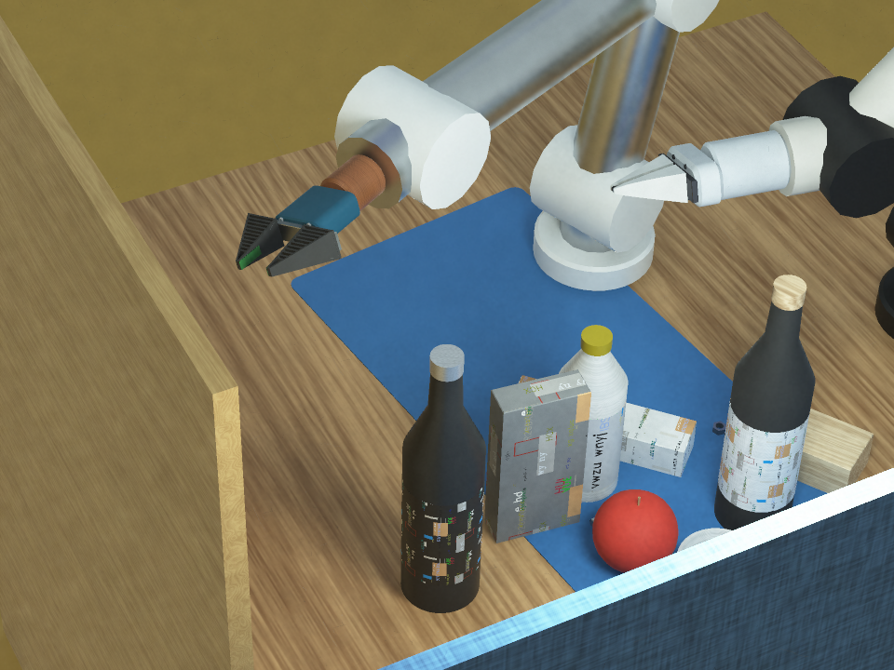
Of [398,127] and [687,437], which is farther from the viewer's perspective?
[687,437]

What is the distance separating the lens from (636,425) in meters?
2.29

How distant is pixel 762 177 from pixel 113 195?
679 mm

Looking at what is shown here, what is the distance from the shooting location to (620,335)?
2445mm

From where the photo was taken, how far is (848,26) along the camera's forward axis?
4017mm

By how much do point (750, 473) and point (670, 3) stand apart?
0.49 m

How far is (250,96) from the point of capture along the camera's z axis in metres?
3.83

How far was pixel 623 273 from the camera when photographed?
248.2 cm

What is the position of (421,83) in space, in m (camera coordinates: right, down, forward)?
(-0.025, -0.242, 2.179)

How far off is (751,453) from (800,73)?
79.5 cm

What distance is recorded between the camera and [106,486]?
2083mm

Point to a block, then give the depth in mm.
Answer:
[833,452], 2261 mm

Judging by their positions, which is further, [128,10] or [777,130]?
[128,10]

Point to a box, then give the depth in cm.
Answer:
(536,455), 215.4 cm

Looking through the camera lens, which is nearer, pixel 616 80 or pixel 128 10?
pixel 616 80

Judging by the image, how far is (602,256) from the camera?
97.86 inches

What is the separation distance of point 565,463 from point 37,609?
2.596 feet

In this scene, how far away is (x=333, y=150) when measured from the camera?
8.761 ft

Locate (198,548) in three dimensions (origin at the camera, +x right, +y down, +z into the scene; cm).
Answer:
(-20.0, 17.2, 182.7)
